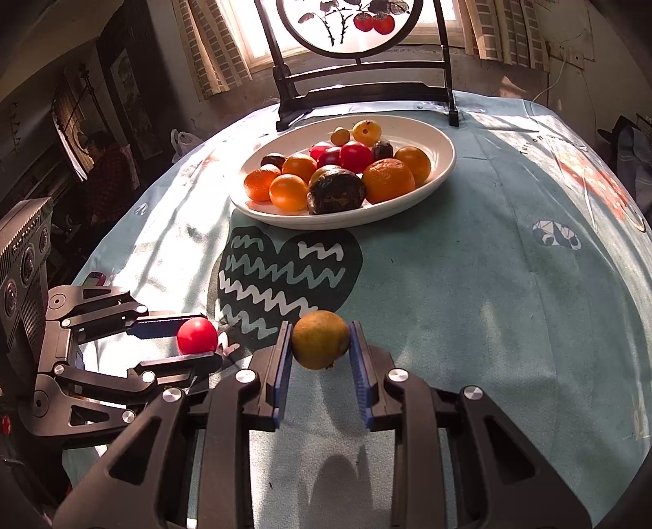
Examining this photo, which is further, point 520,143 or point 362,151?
point 520,143

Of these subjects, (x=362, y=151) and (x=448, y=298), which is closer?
(x=448, y=298)

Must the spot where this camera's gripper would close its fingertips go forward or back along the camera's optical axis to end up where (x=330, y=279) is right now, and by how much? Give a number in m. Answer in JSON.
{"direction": "forward", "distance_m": 0.055}

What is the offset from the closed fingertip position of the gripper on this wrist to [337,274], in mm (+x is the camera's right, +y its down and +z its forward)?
(10, -30, 56)

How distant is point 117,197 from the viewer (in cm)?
142.1

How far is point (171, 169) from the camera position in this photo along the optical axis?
47.7cm

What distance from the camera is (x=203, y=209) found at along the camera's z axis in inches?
12.23

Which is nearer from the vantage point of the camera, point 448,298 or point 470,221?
point 448,298

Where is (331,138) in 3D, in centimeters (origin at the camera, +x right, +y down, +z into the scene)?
(1.2, -18.0, 32.1)

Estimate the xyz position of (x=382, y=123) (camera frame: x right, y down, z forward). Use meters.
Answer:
(0.086, -0.204, 0.312)

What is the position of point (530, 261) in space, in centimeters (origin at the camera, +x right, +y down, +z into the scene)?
(15.8, -0.3, 14.2)

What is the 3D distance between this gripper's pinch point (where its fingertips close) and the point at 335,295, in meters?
0.049

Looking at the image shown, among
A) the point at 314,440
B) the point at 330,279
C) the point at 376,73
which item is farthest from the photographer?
the point at 376,73

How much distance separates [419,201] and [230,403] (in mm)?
188

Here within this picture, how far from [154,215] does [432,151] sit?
42.5 cm

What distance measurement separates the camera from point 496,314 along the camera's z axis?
13.1 centimetres

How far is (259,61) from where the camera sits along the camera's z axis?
899 millimetres

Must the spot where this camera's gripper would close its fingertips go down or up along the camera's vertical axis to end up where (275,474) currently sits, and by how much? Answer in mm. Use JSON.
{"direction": "down", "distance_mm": 80}

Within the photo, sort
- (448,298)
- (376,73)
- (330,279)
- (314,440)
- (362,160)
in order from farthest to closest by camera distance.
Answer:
1. (376,73)
2. (362,160)
3. (330,279)
4. (448,298)
5. (314,440)

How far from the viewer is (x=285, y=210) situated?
0.232m

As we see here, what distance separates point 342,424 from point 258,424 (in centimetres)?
7.2

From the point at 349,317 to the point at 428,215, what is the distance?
0.116 meters

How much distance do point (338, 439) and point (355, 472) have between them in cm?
2.2

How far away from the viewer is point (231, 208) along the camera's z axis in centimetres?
28.9

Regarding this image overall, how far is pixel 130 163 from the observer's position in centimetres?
137.1

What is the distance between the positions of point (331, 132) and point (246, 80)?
3.258 feet

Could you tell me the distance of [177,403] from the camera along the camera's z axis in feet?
0.197
